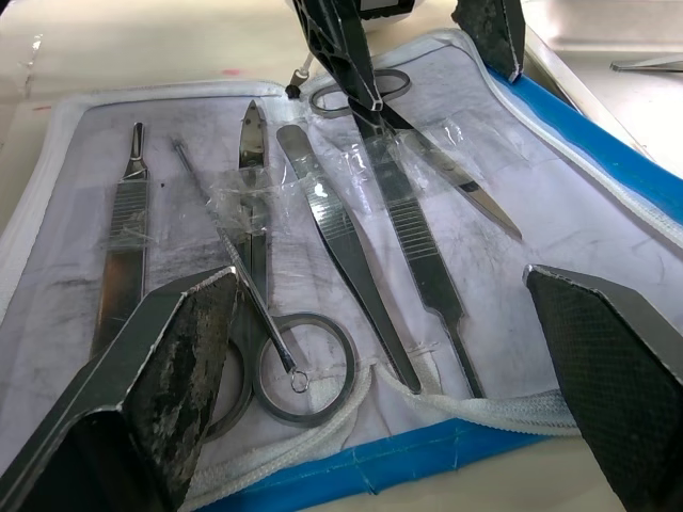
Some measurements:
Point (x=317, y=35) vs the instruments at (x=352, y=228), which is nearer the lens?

instruments at (x=352, y=228)

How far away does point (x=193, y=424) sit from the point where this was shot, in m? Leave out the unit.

0.071

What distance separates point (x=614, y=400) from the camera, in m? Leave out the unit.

0.068

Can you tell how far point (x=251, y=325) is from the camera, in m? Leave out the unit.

0.099

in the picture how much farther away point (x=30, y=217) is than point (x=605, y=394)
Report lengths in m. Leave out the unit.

0.048

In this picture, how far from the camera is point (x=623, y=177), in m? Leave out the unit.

0.118

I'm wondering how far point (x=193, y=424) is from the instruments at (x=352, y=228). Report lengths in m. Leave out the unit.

0.066

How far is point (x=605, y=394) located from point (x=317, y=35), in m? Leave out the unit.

0.141

